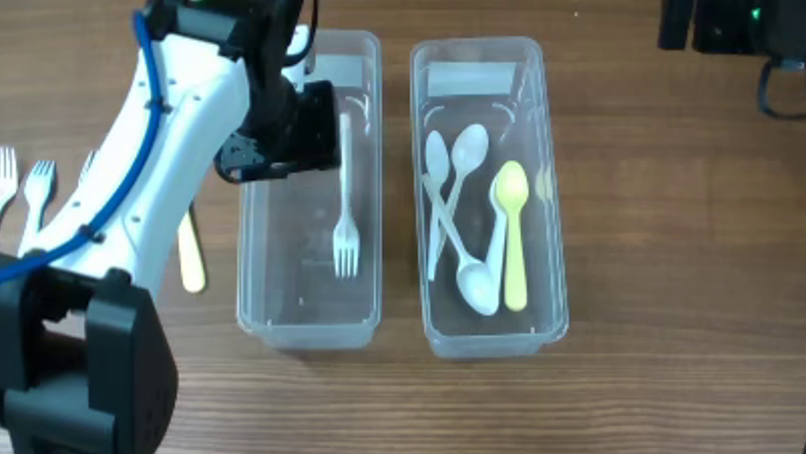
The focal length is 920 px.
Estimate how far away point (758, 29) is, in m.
0.624
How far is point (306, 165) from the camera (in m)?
0.761
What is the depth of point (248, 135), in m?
0.711
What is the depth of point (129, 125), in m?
0.531
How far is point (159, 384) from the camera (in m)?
0.524
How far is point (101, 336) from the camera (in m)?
0.468
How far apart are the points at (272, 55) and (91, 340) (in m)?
0.244
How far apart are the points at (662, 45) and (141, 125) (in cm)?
39.9
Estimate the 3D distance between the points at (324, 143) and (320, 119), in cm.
2.2
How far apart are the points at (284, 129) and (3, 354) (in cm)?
30.8
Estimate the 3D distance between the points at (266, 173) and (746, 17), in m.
0.388
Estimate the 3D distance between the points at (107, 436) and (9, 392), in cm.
6.0
